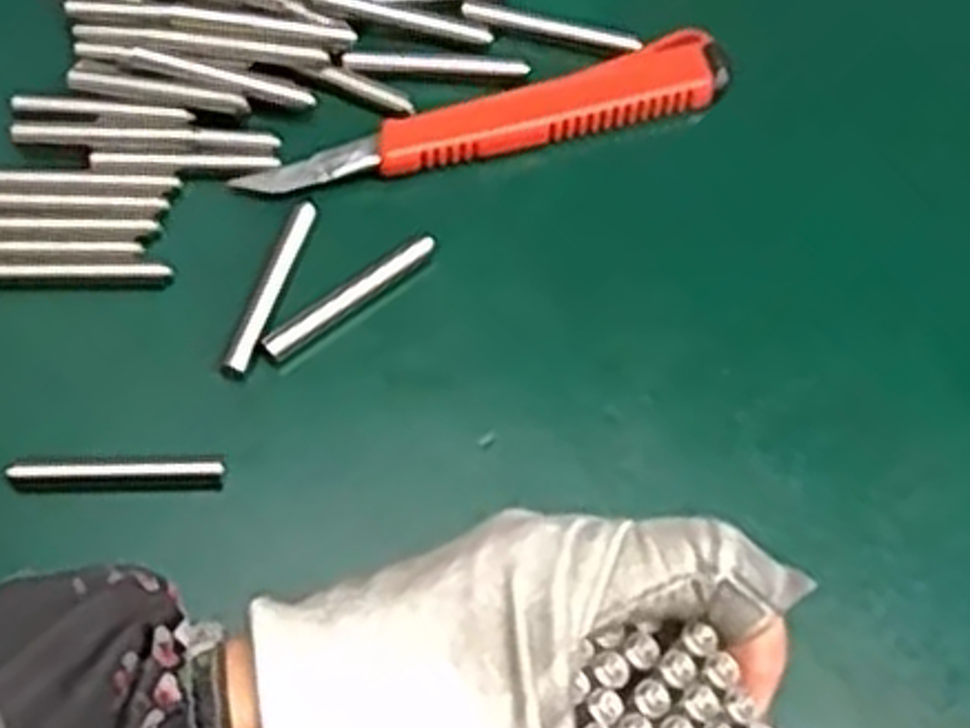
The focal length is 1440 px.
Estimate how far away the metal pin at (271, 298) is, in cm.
41.3
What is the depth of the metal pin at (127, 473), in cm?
39.1
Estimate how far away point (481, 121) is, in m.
0.43
